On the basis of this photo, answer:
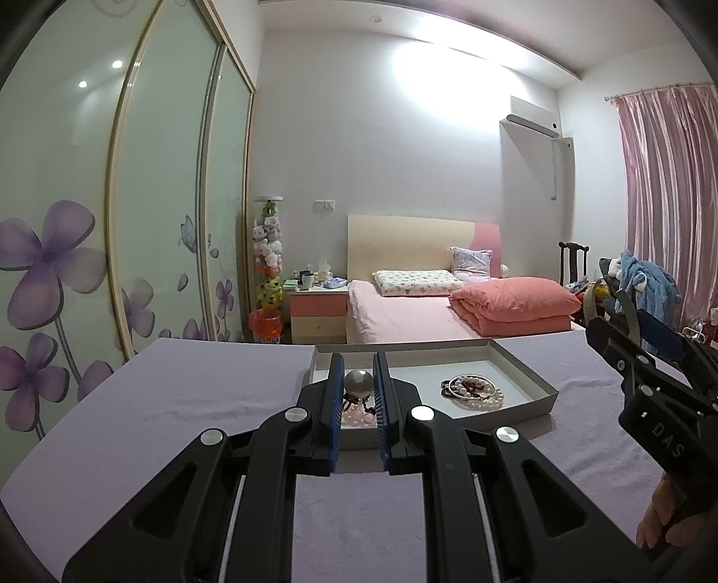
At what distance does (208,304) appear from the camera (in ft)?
4.80

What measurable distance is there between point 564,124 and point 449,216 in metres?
2.17

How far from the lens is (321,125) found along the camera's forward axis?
2.07 m

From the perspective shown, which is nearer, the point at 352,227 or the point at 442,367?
the point at 442,367

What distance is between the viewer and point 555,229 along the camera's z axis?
2.51 metres

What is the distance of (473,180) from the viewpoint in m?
2.31

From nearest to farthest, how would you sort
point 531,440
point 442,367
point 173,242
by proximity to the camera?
1. point 531,440
2. point 442,367
3. point 173,242

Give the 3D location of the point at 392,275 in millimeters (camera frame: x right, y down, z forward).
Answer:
(264, -123, 2154)

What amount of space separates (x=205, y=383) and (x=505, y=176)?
2911mm

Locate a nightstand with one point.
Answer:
(317, 314)

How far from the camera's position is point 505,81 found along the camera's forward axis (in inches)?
81.67

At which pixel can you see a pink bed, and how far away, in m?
(426,314), 1.598 m

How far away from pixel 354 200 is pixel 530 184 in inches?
75.10

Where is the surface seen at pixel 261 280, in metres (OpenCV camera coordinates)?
(-0.795, -0.085, 2.172)

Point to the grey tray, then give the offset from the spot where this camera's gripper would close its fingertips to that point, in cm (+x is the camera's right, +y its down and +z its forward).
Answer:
(516, 372), offset (25.3, 9.6, 24.7)

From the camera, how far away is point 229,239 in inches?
72.42

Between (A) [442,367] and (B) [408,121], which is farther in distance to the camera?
(B) [408,121]

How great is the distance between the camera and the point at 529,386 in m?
0.34

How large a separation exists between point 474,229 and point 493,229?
0.703 feet

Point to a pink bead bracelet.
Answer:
(355, 415)

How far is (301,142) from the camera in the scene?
6.850 feet
